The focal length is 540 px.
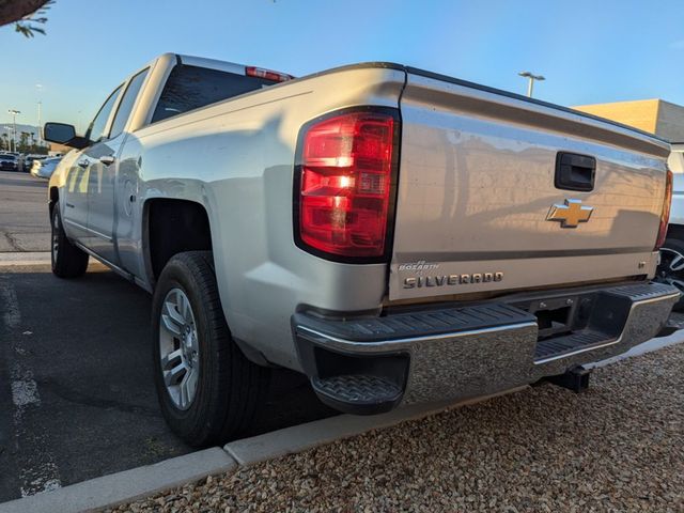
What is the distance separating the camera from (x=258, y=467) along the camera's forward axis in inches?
94.5

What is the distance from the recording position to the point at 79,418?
2924 millimetres

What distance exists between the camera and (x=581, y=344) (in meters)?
2.57

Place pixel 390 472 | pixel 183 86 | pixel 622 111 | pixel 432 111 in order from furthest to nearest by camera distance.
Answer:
pixel 622 111 > pixel 183 86 > pixel 390 472 > pixel 432 111

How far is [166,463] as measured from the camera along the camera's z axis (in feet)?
7.82

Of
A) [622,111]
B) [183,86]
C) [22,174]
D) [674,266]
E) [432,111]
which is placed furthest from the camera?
[22,174]

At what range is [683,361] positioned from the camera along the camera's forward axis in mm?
4418

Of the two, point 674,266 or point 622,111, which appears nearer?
point 674,266

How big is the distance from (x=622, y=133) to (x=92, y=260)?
22.9 feet

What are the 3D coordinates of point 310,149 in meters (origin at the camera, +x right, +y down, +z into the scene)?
(-0.11, -0.38, 1.94)

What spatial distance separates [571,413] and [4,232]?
9.67 meters

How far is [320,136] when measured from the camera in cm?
192

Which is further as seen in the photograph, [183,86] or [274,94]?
[183,86]

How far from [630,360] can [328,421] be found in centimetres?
287

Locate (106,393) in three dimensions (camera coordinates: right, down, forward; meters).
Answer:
(-1.42, 0.83, 3.27)

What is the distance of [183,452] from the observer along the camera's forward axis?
2.63m

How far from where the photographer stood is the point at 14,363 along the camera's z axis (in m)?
3.62

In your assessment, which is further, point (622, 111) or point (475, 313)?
point (622, 111)

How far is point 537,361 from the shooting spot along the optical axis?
2.30 m

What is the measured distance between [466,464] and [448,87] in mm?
1742

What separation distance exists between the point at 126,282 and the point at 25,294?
3.80ft

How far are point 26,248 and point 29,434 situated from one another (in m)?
6.23

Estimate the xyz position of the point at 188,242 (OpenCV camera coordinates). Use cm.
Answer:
(-91, -9, 321)
